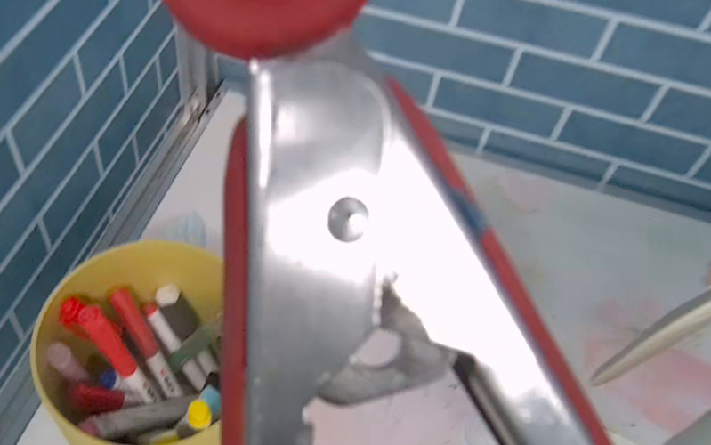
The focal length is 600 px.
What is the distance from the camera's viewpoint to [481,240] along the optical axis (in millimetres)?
75

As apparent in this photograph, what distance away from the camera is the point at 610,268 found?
56.1cm

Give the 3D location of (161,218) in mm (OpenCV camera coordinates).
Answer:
(-181, -2, 534)

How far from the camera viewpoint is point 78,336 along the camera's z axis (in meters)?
0.29

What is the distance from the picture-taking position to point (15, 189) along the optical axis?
43.4cm

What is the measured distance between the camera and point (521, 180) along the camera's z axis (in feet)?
2.02

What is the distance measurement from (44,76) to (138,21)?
144 mm

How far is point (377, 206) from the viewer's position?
7.0 centimetres

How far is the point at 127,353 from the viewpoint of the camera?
28.6 centimetres

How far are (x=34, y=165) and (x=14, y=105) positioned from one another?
5.3cm

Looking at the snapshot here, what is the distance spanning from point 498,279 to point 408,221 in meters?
0.01

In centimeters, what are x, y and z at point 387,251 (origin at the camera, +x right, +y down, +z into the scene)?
(0.3, 0.4, 7.3)

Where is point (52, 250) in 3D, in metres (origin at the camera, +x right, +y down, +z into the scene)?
(-0.269, 0.023, 0.494)

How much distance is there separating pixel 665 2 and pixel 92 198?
1.623 ft

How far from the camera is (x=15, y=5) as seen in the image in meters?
0.39

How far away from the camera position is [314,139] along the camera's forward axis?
68mm
